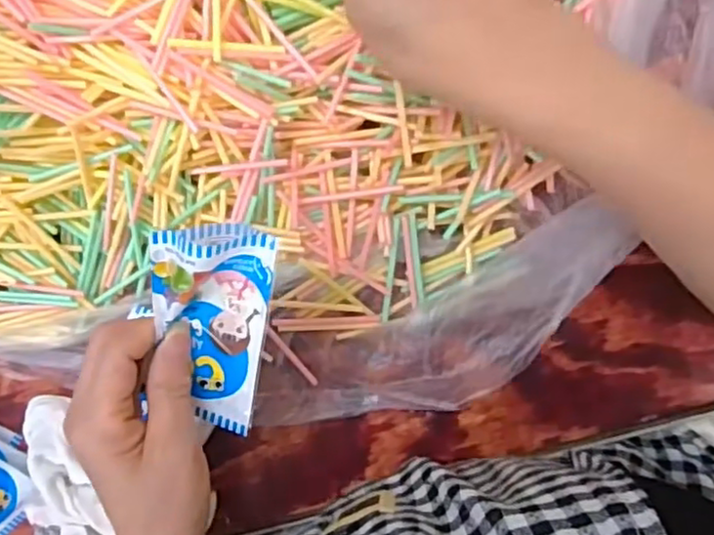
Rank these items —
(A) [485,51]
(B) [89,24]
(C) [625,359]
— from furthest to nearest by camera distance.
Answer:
(C) [625,359], (B) [89,24], (A) [485,51]

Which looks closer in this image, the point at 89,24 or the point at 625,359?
the point at 89,24

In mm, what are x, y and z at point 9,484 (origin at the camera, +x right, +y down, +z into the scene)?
(-223, 139, 394)

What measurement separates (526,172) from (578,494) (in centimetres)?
19.0

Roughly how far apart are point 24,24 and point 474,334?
0.297 m

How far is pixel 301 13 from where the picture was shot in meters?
0.381

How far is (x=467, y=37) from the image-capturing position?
0.291m

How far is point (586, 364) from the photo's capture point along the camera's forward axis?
431 mm

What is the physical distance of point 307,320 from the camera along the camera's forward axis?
413 millimetres

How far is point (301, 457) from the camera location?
1.390ft

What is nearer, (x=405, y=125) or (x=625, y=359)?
(x=405, y=125)

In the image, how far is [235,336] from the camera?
31.5cm

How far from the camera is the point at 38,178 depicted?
0.372 metres

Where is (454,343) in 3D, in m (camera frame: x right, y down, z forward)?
(0.050, 0.043, 0.392)

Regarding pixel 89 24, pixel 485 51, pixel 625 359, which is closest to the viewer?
pixel 485 51

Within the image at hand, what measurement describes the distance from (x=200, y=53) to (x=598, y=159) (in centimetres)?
20.2

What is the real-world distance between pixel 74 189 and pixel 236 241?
15.3 cm

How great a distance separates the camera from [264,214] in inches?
15.66

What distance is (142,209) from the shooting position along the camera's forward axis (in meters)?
0.385

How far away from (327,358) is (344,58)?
171 millimetres

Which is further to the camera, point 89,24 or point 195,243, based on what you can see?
point 89,24

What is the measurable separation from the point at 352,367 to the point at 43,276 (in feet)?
0.639

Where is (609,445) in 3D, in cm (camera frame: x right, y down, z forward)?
(13.9, 10.3, 41.6)
